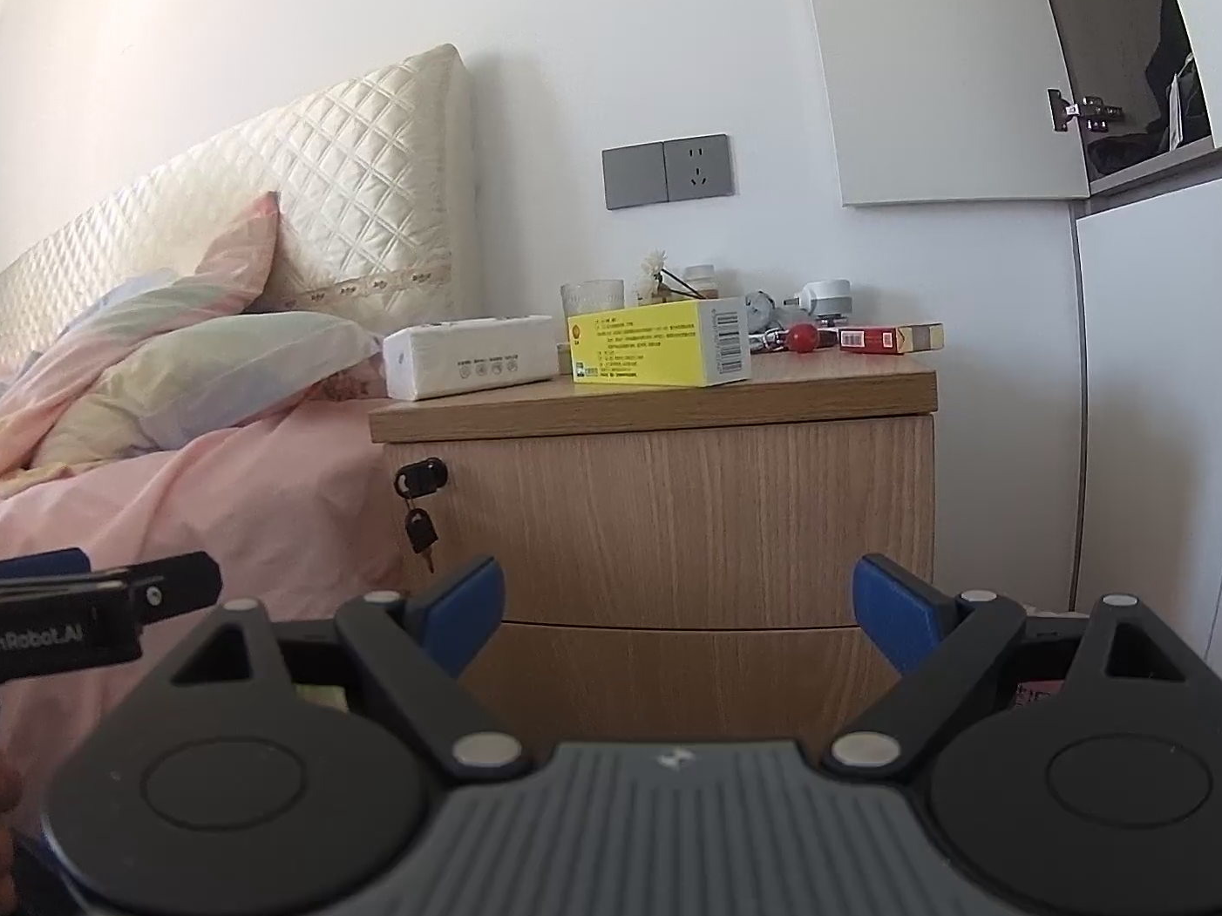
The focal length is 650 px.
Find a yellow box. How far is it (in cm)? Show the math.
Location: (658, 347)
Endpoints: (657, 304), (661, 387)
Size in pixels = sqrt((661 - 657)^2 + (387 - 304)^2) = 83 px
Physical size: about 5.3 cm
Depth = focal length * physical size / size in pixels = 650 * 5.3 / 83 = 41.5 cm
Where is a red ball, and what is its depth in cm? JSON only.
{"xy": [802, 337], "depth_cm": 60.5}
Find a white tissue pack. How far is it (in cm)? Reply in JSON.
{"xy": [471, 356], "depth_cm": 50.7}
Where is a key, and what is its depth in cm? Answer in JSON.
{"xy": [419, 528], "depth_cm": 43.7}
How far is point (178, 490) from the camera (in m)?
0.359
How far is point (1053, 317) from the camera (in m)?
0.764
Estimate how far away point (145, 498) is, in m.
0.322
